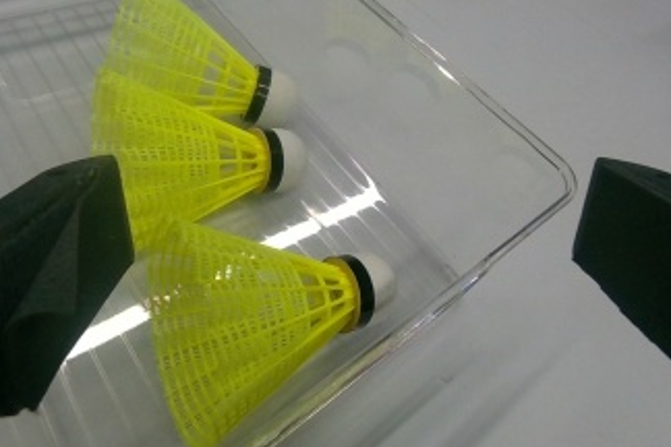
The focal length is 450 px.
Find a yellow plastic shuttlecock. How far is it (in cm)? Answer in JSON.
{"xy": [170, 52], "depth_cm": 17.1}
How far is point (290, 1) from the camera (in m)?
0.29
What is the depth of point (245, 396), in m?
0.13
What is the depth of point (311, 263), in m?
0.15
